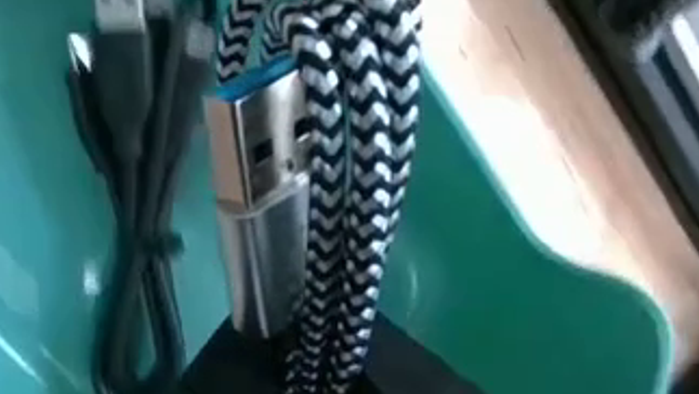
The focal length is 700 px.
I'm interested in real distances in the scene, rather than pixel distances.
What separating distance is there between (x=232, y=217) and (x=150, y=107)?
0.399ft

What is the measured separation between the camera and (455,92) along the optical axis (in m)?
0.24

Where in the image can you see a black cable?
(137,178)

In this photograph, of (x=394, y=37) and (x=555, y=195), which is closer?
(x=394, y=37)

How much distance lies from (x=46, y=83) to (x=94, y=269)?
54mm

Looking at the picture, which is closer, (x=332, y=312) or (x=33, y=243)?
(x=332, y=312)

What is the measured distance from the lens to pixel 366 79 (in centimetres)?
6.9

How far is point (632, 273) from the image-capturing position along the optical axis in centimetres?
28.4

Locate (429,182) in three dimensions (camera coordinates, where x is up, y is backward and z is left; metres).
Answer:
(0.004, -0.225, -0.024)

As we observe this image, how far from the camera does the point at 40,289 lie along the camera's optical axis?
188 mm

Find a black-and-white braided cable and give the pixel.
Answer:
[321,221]

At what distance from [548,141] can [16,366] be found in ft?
0.62

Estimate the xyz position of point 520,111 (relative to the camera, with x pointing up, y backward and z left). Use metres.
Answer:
(0.029, -0.252, -0.056)

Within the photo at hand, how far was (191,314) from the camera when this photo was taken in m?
0.21

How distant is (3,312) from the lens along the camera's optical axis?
184 millimetres

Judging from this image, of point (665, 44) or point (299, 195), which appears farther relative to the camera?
point (665, 44)

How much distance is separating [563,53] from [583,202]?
5.4 centimetres

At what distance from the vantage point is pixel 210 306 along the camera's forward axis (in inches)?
8.25

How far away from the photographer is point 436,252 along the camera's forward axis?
233 mm
